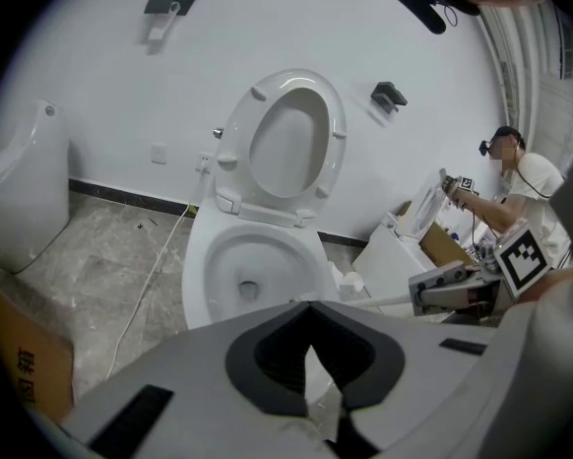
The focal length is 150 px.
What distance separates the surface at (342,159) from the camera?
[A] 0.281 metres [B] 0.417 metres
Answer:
B
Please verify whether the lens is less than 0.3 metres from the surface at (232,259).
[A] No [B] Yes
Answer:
A
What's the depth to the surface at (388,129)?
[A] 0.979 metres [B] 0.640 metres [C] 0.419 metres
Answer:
B
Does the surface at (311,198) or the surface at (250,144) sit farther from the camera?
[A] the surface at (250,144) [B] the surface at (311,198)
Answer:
B
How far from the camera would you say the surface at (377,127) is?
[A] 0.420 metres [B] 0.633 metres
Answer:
B
